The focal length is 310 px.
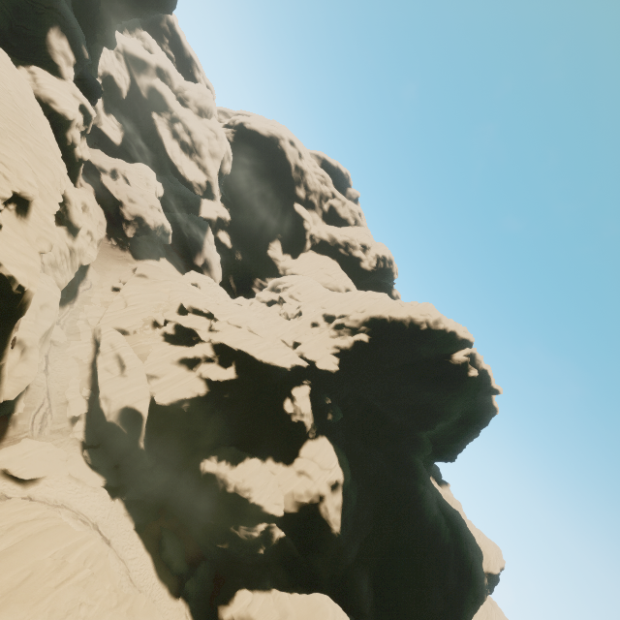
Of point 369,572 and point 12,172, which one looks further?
point 369,572

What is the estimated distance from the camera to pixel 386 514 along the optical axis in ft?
140

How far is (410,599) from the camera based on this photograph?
3831 centimetres

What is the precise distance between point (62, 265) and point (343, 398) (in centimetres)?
3680

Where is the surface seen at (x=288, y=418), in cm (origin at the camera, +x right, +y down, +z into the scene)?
(-256, 1279, 3638)

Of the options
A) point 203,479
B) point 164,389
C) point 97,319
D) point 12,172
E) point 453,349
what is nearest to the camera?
point 12,172

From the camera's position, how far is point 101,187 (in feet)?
166

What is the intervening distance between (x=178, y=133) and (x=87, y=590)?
8297 cm

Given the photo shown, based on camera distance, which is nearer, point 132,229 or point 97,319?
point 97,319

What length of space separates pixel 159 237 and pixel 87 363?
35.6 m

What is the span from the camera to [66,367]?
31.4 metres

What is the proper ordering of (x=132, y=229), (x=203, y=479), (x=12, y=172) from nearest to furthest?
1. (x=12, y=172)
2. (x=203, y=479)
3. (x=132, y=229)

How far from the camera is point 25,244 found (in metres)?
21.1

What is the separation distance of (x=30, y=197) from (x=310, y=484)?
35177 millimetres

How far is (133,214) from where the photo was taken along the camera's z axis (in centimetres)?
5222

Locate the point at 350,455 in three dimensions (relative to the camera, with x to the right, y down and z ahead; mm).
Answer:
(5374, 19489, 41438)

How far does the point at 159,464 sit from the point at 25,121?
106 ft

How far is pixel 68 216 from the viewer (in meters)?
32.7

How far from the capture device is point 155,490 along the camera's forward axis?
104 ft

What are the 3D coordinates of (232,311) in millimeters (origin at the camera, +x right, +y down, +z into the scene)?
(-11022, 205, 43812)

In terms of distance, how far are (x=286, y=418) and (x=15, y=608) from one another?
25943mm

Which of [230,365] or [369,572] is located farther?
[369,572]

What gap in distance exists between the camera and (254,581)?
29.8 metres
